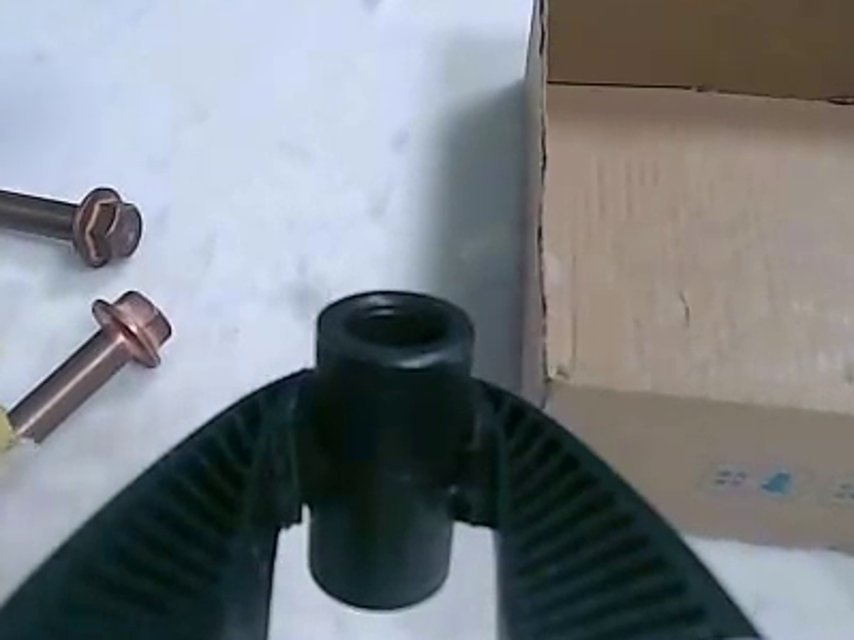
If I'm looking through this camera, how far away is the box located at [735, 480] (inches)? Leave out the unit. 6.9
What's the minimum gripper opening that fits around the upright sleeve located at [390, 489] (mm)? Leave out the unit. 23
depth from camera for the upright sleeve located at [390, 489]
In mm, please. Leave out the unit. 119
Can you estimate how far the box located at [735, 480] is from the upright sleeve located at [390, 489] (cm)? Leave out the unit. 8.3
